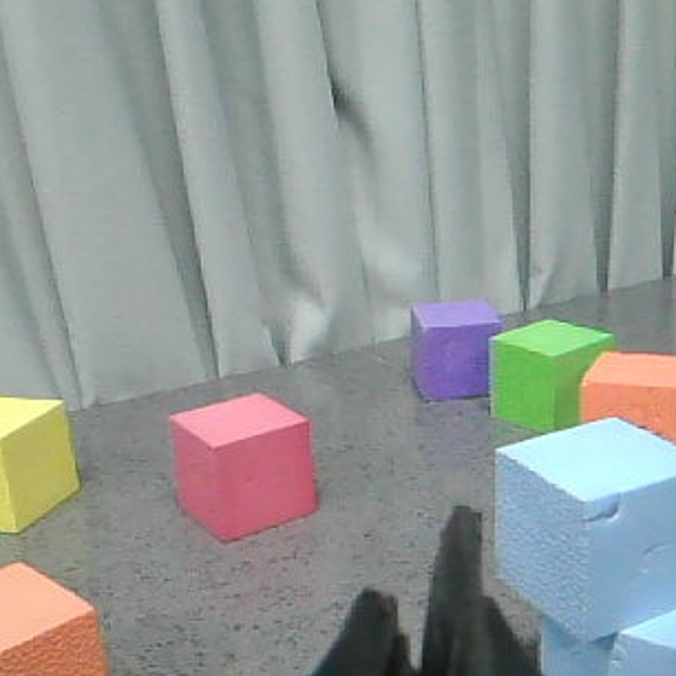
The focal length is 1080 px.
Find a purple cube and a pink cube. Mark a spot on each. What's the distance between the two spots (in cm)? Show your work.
Purple cube: at (451, 332), depth: about 79.6 cm
Pink cube: at (246, 480), depth: about 61.0 cm
Offset across the image: about 15.5 cm
Depth offset = 79.6 - 61.0 = 18.6 cm
Total distance = sqrt(offset across the image^2 + depth offset^2) = sqrt(15.5^2 + 18.6^2) = 24.2 cm
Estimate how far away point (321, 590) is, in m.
0.565
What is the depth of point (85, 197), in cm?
77.9
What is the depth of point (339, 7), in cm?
86.3
